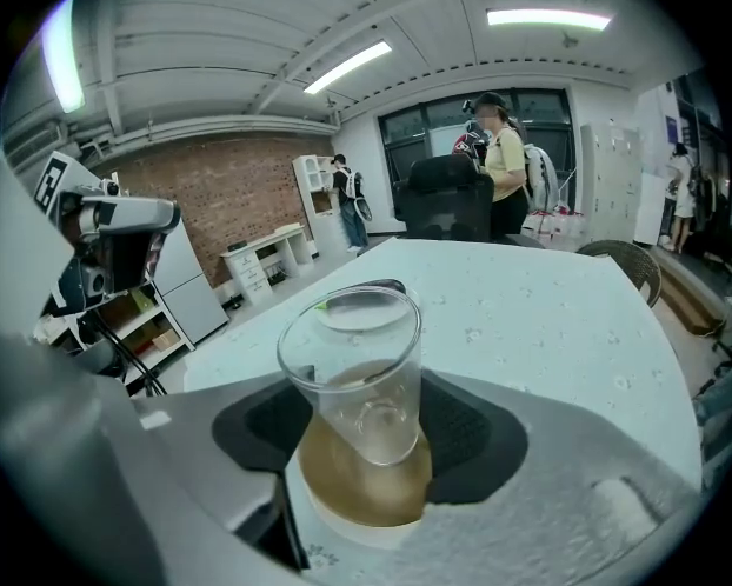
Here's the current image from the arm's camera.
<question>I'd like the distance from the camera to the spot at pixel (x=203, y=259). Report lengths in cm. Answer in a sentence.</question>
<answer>The camera is 191 centimetres from the spot at pixel (x=203, y=259).</answer>
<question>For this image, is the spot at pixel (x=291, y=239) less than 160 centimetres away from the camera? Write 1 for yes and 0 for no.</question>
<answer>0</answer>
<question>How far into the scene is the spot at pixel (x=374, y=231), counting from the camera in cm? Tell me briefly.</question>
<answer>Depth: 390 centimetres.</answer>
